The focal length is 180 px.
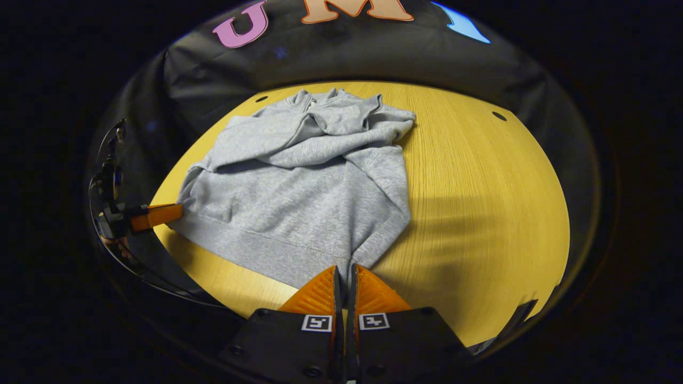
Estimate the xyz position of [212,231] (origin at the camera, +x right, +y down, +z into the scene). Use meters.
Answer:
(-0.196, 0.060, 0.199)

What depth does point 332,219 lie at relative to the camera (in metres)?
0.191

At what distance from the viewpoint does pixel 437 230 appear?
173 mm

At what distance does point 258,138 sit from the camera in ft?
0.827

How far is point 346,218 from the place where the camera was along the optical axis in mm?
181

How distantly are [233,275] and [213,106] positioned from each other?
814mm

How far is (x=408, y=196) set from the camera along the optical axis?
0.203m

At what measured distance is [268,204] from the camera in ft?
0.692

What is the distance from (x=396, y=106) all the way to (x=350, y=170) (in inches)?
10.17

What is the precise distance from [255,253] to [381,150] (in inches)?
8.57

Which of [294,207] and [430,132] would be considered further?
[430,132]

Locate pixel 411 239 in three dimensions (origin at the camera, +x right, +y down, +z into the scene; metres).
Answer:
(0.076, 0.053, 0.173)

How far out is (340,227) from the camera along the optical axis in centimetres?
17.8

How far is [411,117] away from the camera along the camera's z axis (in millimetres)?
258

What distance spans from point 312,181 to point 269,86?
1.928 feet

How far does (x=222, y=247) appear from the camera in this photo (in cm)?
18.5

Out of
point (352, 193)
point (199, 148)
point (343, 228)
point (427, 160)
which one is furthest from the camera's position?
point (199, 148)

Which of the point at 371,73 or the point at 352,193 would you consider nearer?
the point at 352,193

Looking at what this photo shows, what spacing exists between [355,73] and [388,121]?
380 mm

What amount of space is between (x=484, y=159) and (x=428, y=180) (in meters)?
0.144

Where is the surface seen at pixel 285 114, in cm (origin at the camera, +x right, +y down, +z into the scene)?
(-13.1, -21.6, 34.3)

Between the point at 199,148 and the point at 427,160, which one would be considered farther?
the point at 199,148

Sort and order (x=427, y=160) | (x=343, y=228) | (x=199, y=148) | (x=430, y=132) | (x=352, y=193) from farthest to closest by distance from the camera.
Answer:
(x=199, y=148) > (x=430, y=132) > (x=427, y=160) > (x=352, y=193) > (x=343, y=228)
